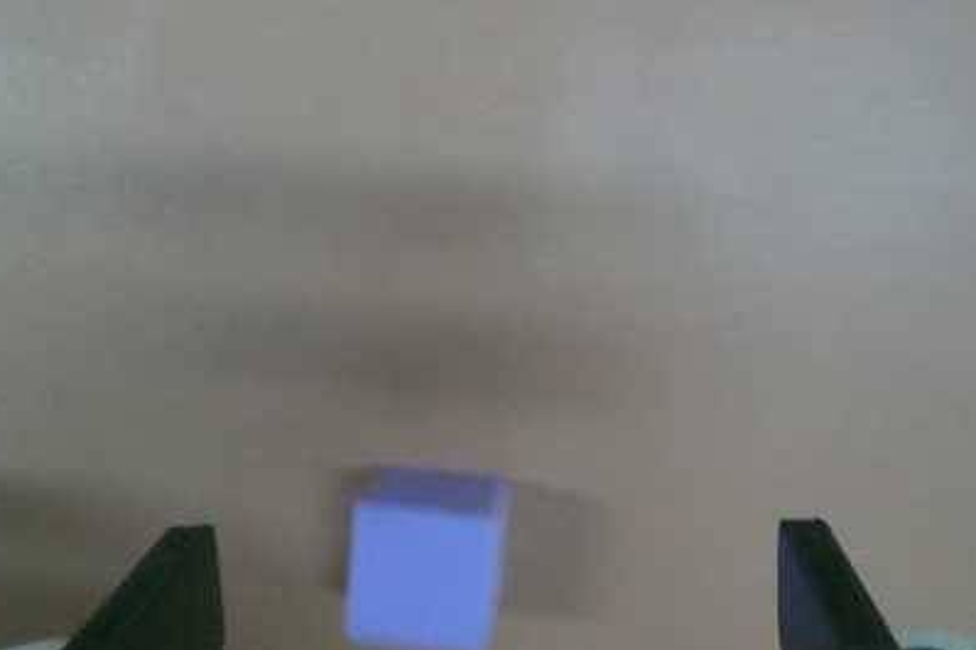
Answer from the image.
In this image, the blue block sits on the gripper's left.
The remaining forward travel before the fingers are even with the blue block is 23.7 cm.
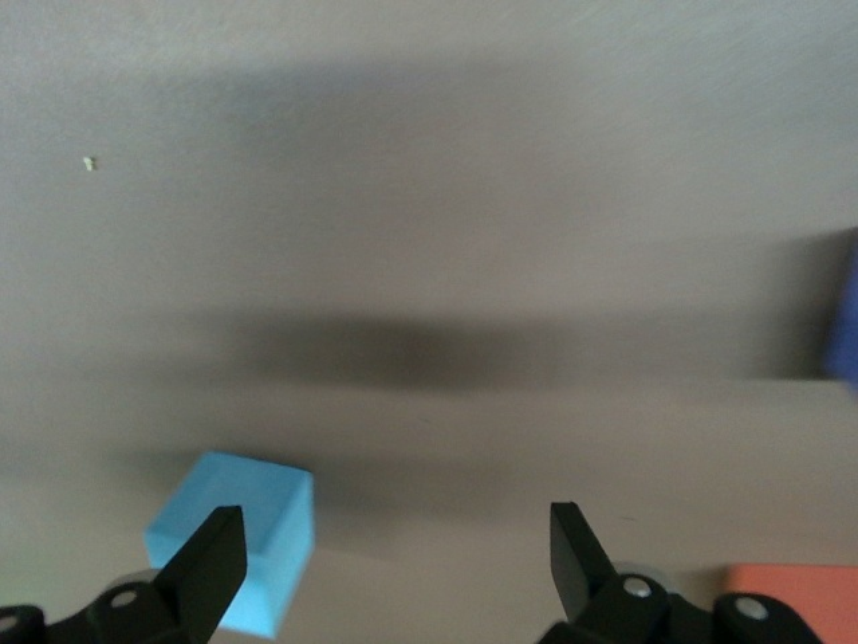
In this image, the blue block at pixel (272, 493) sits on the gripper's left.
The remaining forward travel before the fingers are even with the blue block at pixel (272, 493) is 9.7 cm.
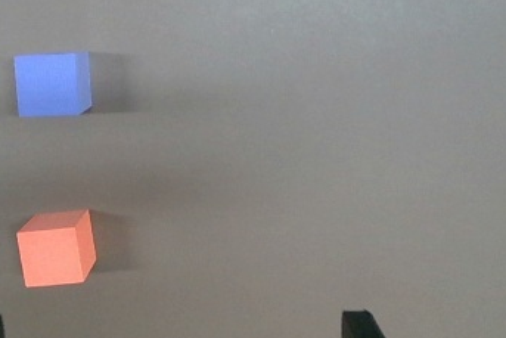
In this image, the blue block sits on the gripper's left.
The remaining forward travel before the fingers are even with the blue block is 40.2 cm.
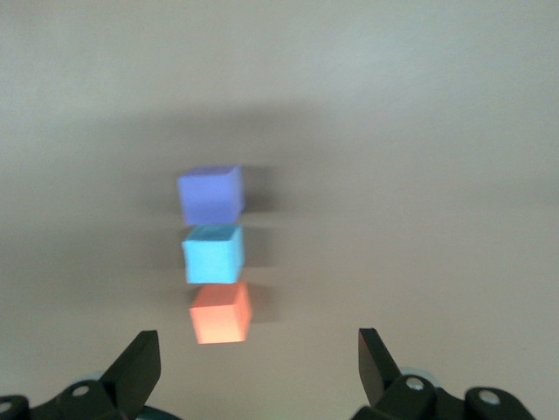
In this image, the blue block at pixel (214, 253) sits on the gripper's left.
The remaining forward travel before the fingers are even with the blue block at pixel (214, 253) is 24.0 cm.
